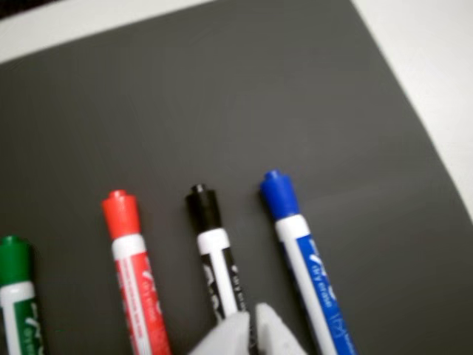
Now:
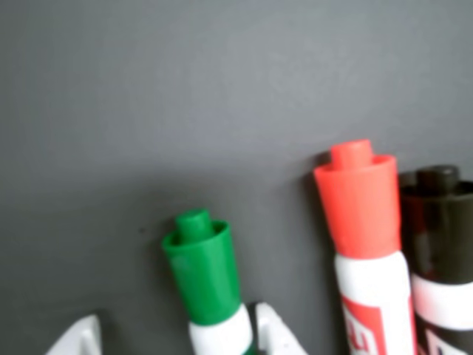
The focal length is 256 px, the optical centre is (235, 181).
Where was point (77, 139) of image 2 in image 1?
[58, 173]
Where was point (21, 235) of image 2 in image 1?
[20, 225]
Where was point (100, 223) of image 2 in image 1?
[61, 215]
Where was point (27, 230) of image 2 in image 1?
[24, 221]
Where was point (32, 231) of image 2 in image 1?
[26, 222]
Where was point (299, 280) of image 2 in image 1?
[163, 237]
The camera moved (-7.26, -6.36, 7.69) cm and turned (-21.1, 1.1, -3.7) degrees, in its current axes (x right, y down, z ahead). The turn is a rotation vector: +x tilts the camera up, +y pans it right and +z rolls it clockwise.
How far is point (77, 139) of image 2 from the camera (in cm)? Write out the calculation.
Match in image 1: (58, 173)
Lens distortion: small
Without the rotation = (58, 173) rotated by (21.1, -1.1, 3.7) degrees = (37, 59)
Shift in y = 59 - 139 = -80 px
Pixels from centre = 59 - 181 = -122 px
Depth = (focal length × move down - pixels from centre × move ahead) / shift = (256 × (-6.36) - (-122) × 7.69) / (-80) = (-1628.16 - (-938.18)) / (-80) = -689.98 / (-80) = 8.6 cm
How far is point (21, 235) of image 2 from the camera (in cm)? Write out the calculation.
Match in image 1: (20, 225)
Lens distortion: small
Without the rotation = (20, 225) rotated by (21.1, -1.1, 3.7) degrees = (9, 115)
Shift in y = 115 - 235 = -120 px
Pixels from centre = 115 - 181 = -66 px
Depth = (focal length × move down - pixels from centre × move ahead) / shift = (256 × (-6.36) - (-66) × 7.69) / (-120) = (-1628.16 - (-507.54)) / (-120) = -1120.62 / (-120) = 9.3 cm
